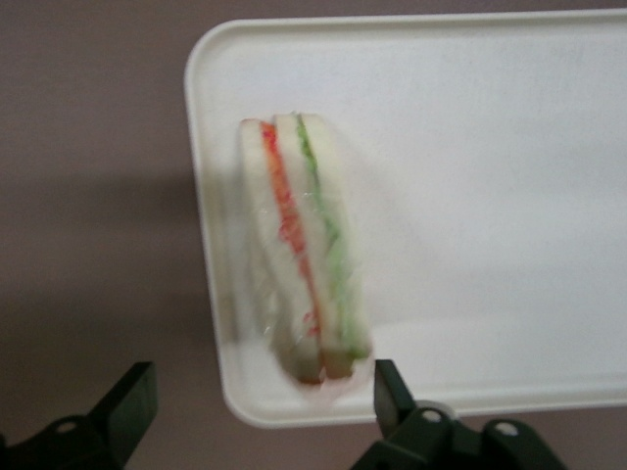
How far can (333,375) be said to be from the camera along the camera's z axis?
167 mm

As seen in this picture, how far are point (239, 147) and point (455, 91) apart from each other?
0.136 m

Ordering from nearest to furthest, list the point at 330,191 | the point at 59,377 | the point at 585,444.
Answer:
1. the point at 330,191
2. the point at 59,377
3. the point at 585,444

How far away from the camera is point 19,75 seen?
0.714ft

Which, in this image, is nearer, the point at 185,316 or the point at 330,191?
the point at 330,191

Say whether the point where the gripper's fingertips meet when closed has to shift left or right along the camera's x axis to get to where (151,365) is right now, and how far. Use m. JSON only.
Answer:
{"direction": "left", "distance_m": 0.050}

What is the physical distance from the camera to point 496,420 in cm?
10.5

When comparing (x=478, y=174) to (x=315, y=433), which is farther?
(x=315, y=433)

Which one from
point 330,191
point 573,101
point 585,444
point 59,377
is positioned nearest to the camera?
point 330,191

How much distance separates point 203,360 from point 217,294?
55mm

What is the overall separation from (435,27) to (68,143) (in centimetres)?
23.0

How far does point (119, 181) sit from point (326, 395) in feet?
0.683

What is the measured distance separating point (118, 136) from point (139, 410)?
16.8cm

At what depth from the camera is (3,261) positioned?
0.249 meters

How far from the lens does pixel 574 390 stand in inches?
11.66

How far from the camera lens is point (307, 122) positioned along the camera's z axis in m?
0.225

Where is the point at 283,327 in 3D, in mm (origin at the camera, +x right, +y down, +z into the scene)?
(-15, 40, 174)

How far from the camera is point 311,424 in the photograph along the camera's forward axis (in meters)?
0.293

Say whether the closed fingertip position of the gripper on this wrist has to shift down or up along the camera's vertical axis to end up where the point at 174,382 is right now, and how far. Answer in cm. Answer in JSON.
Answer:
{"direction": "down", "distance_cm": 5.3}

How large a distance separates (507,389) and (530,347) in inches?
1.50

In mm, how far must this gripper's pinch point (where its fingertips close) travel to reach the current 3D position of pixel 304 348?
9

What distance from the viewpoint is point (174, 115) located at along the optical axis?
227 millimetres

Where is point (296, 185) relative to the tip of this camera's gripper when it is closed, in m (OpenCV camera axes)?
(0.002, -0.081, 0.036)

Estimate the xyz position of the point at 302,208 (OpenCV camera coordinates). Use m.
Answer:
(-0.007, -0.016, 0.193)

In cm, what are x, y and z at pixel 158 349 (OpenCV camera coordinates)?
(-11.3, 7.8, 27.2)

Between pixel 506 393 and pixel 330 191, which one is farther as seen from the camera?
pixel 506 393

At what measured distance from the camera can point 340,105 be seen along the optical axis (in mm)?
228
